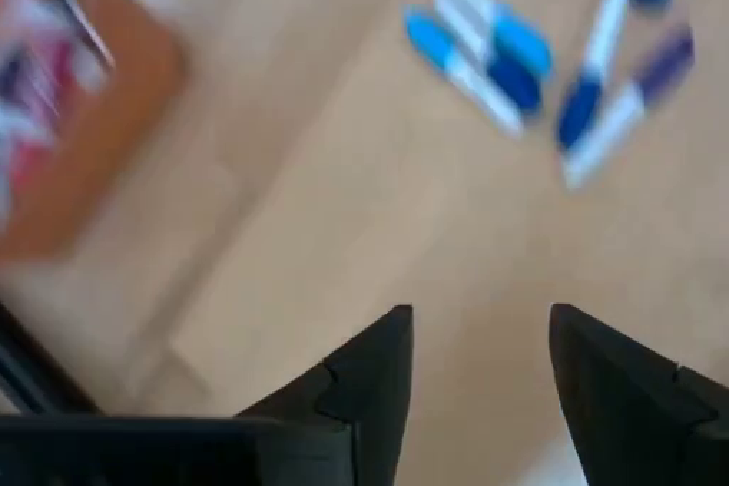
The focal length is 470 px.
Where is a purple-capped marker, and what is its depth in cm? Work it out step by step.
Location: (660, 73)
Opposite edges: (567, 181), (692, 37)
Size in the image = sqrt((692 - 567)^2 + (181 - 37)^2) = 191 px
Physical size ≈ 9.0 cm
Distance from the camera = focal length * physical size / size in the image = 470 * 9.0 / 191 = 22.1 cm
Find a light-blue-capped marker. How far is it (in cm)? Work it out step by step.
Location: (431, 40)
Opposite edges: (405, 14), (522, 131)
Size in the image = sqrt((522 - 405)^2 + (131 - 14)^2) = 165 px
Physical size ≈ 8.8 cm
Distance from the camera = focal length * physical size / size in the image = 470 * 8.8 / 165 = 25.1 cm
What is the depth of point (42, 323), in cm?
27.7
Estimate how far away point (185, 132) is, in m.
0.270
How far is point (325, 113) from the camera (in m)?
0.253
